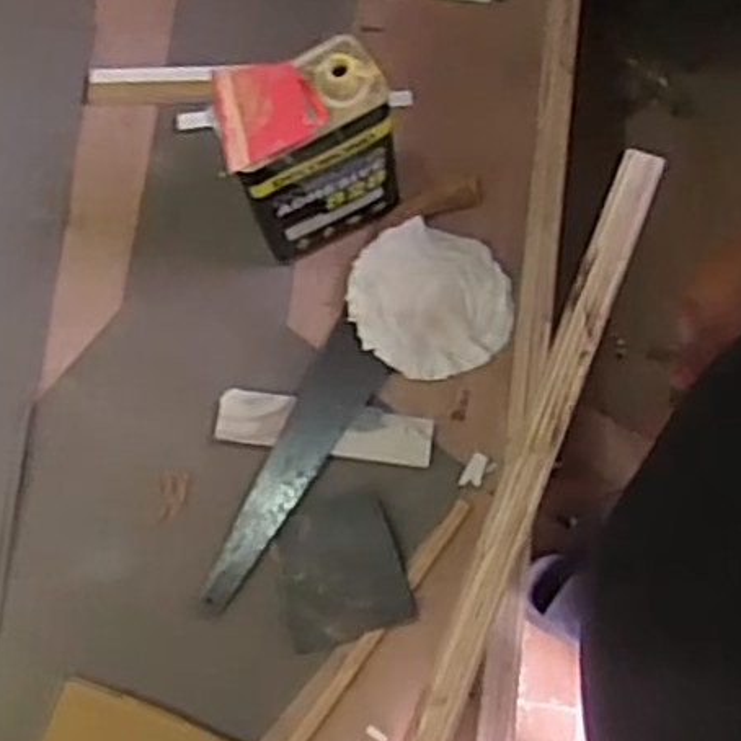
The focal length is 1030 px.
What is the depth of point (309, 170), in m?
1.044
